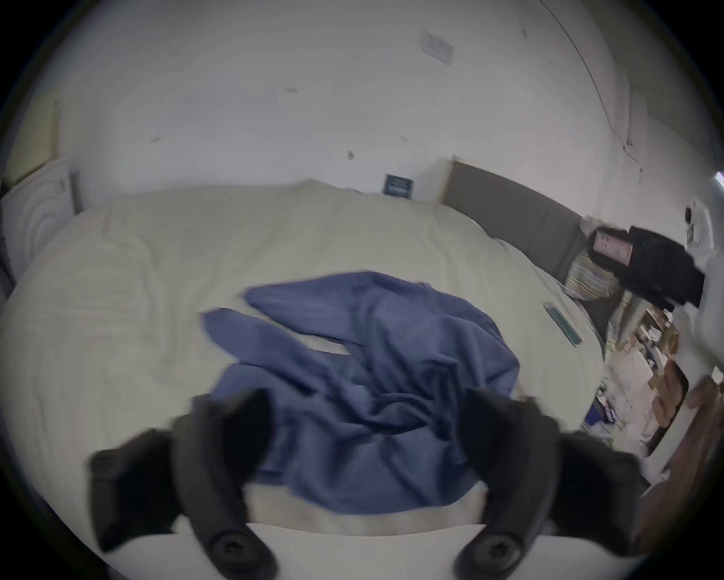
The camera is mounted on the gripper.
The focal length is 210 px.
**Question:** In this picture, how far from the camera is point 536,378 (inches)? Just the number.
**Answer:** 10.9

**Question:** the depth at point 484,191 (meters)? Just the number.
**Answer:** 0.870

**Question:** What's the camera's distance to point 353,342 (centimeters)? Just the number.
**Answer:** 26.9

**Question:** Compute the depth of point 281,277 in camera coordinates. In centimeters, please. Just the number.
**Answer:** 33.6

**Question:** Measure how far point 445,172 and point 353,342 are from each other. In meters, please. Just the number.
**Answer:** 1.288

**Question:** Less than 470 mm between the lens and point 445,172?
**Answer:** Nope.

